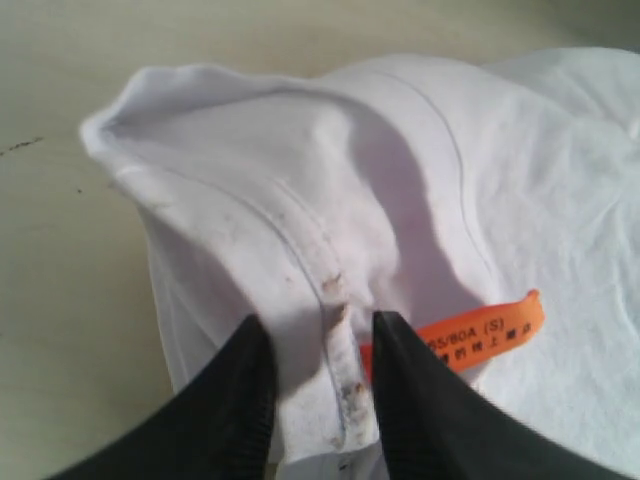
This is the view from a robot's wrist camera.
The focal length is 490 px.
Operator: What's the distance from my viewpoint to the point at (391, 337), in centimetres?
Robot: It's 10 centimetres away.
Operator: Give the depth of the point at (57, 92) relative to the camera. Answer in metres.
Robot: Roughly 0.24 metres from the viewpoint.
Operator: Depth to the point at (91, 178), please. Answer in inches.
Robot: It's 9 inches away.
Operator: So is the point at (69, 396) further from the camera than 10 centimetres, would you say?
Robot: Yes
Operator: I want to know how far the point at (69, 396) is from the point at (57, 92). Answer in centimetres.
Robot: approx 14 centimetres
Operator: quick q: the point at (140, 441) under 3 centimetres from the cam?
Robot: No
